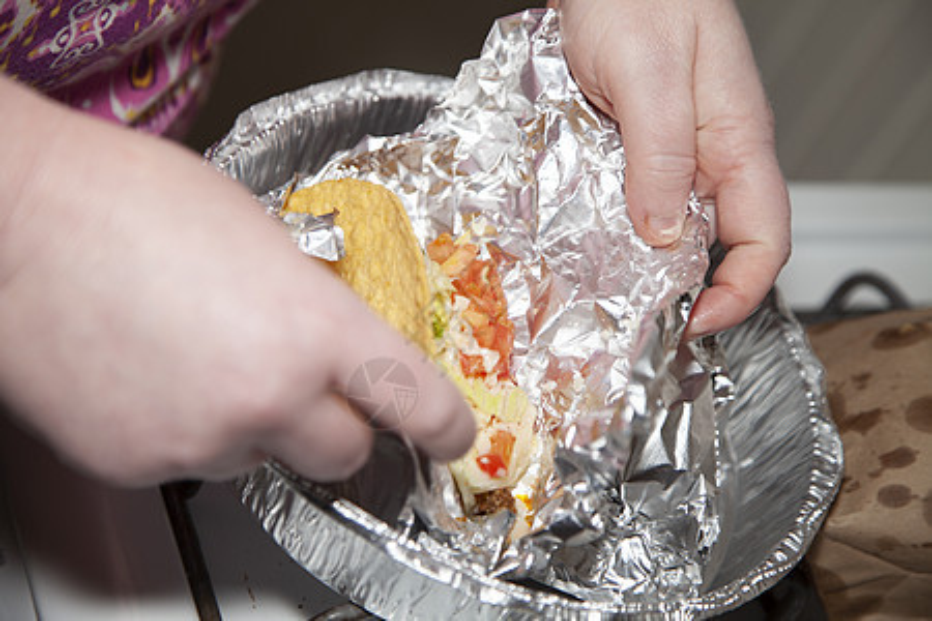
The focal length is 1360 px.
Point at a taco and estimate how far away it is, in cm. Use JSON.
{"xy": [448, 336], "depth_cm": 49.4}
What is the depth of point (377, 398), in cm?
37.7
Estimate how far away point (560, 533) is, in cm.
45.1
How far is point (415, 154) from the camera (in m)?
0.536
